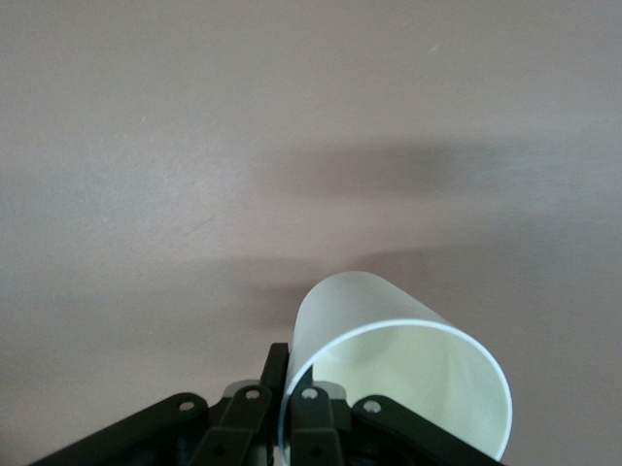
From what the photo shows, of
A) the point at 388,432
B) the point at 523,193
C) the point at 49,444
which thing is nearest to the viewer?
the point at 388,432

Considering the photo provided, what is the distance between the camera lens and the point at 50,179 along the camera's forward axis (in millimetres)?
230

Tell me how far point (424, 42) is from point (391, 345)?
17.5 centimetres

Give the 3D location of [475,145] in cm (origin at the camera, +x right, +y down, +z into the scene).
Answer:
(9.8, -5.6, 22.8)

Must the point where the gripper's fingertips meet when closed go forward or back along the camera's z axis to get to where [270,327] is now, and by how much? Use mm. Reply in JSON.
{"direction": "forward", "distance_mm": 80}

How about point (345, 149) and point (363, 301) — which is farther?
point (345, 149)

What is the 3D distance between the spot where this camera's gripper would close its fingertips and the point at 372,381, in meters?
0.055

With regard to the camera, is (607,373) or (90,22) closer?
(90,22)

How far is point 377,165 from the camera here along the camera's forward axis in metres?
0.230

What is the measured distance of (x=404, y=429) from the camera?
3.92 inches

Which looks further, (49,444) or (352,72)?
(49,444)

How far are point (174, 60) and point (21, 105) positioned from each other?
0.096 meters

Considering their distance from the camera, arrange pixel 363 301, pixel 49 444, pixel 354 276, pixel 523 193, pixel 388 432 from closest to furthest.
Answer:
pixel 388 432
pixel 363 301
pixel 354 276
pixel 523 193
pixel 49 444

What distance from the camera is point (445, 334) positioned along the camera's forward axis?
0.167m

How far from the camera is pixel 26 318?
0.797 feet

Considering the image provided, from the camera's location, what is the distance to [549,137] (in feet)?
0.745

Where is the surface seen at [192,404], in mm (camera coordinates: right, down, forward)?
(-36, 50, 111)

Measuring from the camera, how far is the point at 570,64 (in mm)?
221

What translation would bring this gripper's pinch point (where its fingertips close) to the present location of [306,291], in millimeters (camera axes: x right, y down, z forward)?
(6, -27, 77)

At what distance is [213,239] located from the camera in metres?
0.236

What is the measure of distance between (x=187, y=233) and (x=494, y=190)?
0.632ft

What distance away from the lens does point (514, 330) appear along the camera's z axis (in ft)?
0.802

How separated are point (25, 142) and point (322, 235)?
19.0 centimetres

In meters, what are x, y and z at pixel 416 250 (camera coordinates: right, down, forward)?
(0.064, 0.009, 0.237)

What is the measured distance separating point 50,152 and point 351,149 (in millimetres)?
184

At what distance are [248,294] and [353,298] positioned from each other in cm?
10.5

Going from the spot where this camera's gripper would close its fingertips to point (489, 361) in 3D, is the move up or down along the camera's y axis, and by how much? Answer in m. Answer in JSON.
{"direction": "up", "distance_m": 0.020}
